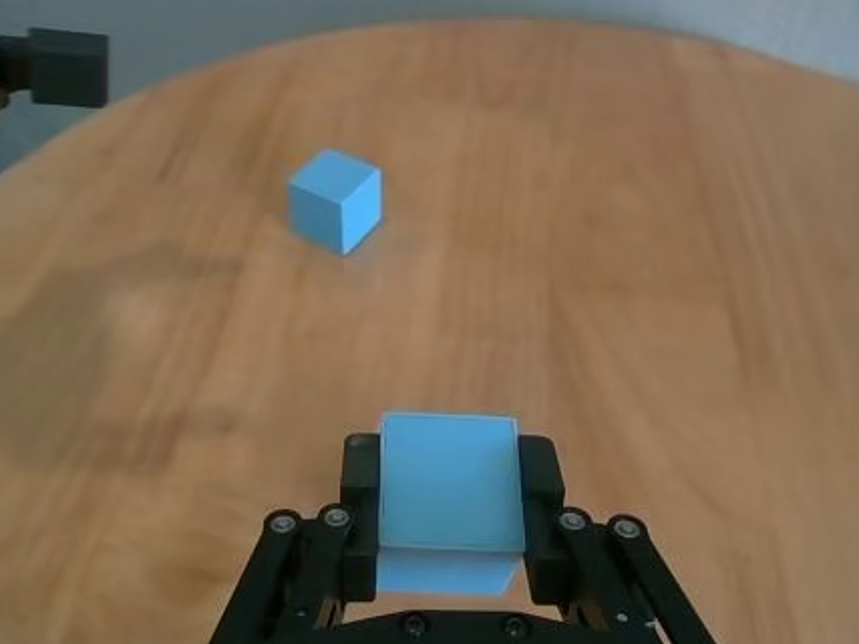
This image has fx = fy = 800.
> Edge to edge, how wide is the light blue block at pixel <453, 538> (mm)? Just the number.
27
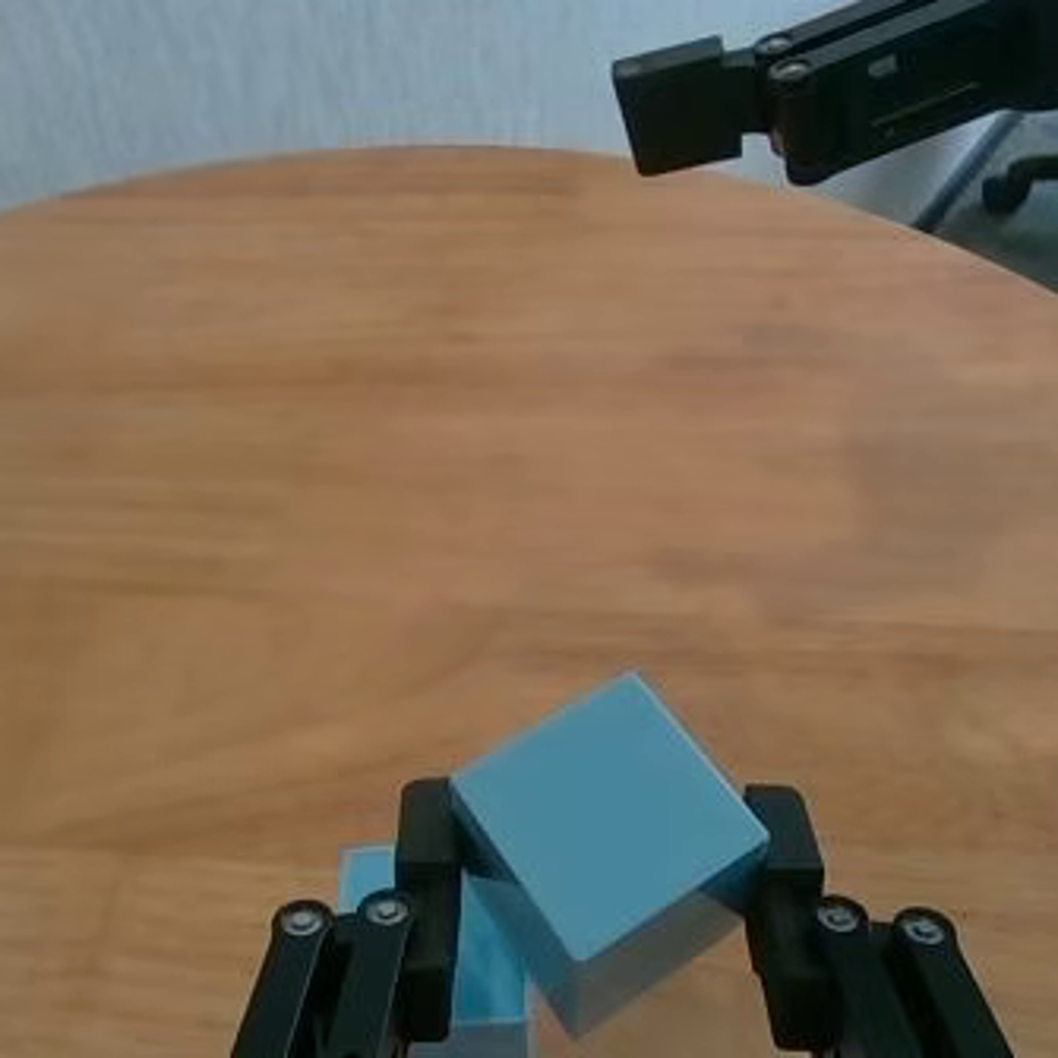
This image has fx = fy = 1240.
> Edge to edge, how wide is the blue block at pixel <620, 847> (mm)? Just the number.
36
